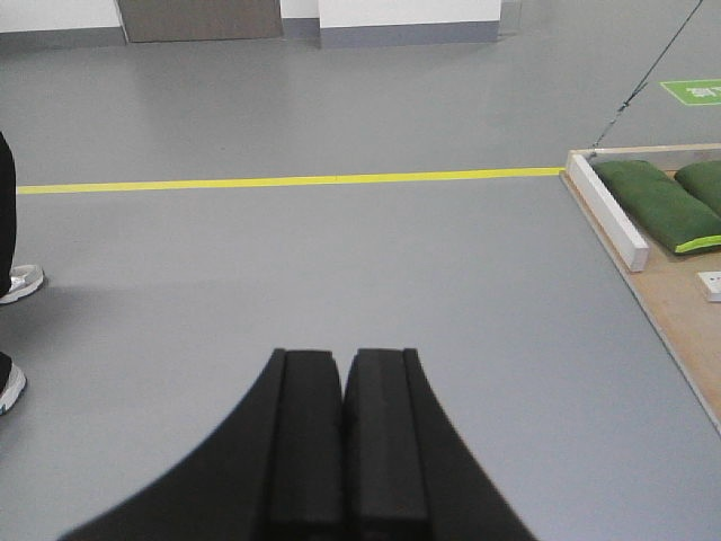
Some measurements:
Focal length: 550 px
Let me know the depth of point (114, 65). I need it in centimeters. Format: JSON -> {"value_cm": 301}
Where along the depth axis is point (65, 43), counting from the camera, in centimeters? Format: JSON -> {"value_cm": 331}
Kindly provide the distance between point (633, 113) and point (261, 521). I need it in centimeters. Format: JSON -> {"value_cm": 250}
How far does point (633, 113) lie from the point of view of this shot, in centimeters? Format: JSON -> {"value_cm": 223}
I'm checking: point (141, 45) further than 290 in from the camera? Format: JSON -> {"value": false}
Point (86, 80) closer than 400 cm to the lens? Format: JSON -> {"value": true}
